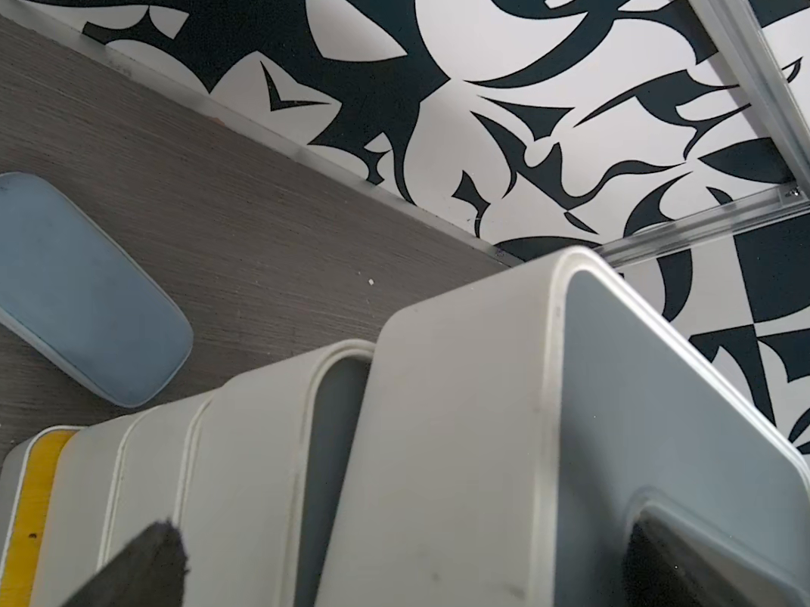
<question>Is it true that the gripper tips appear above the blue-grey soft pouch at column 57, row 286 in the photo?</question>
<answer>no</answer>
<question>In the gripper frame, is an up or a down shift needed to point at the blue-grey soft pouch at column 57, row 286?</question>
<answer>down</answer>
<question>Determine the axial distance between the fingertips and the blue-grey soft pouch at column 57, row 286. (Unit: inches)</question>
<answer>9.6</answer>
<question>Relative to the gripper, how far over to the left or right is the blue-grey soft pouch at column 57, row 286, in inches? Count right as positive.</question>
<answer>-9.2</answer>
